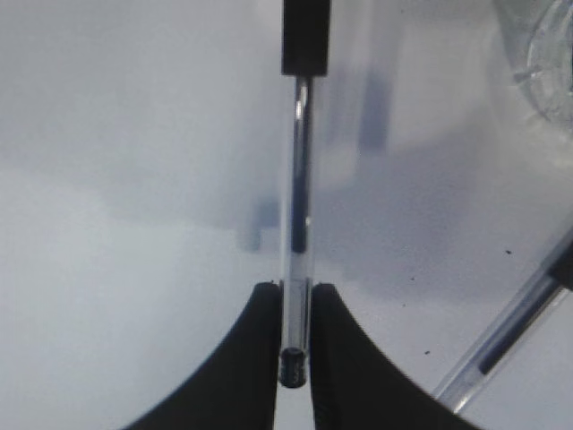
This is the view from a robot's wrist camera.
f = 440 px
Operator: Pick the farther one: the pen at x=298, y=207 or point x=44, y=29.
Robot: point x=44, y=29
